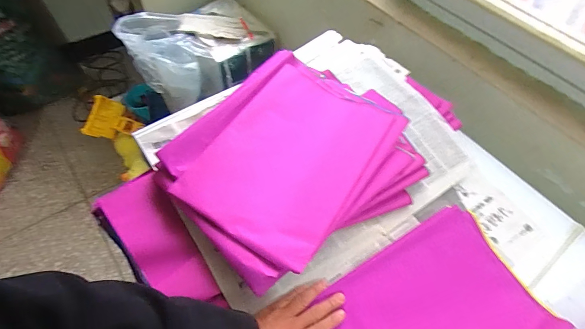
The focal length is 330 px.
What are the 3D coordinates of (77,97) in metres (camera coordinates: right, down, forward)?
(-0.986, -0.309, 1.498)

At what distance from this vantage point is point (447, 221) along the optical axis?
563 mm

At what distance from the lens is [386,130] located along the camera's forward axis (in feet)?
1.959

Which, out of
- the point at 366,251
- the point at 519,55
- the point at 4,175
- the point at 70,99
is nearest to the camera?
the point at 366,251

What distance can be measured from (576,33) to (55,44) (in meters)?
1.812

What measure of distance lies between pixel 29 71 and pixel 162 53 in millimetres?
645

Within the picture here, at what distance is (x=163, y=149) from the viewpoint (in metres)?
0.493

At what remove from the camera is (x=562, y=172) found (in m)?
0.655

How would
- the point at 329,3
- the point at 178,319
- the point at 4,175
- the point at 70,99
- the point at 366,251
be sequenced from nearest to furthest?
the point at 178,319, the point at 366,251, the point at 329,3, the point at 4,175, the point at 70,99

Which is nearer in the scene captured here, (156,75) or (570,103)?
(570,103)

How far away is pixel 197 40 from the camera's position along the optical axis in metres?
1.133

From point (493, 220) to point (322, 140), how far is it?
35.2cm

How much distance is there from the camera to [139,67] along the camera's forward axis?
1075mm

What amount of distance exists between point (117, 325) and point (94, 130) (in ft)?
3.577

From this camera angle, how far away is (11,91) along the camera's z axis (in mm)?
1270

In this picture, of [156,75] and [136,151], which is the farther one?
[136,151]

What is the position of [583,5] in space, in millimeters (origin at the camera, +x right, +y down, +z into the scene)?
(529, -289, 594)

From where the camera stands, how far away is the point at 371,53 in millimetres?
756

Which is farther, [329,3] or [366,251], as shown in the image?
[329,3]

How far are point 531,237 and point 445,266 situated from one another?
0.642 feet

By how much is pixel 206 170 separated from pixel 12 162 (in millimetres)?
1259

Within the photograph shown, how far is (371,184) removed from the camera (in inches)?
21.68

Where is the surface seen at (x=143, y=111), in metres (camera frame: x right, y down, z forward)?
(-0.643, -0.229, 1.407)
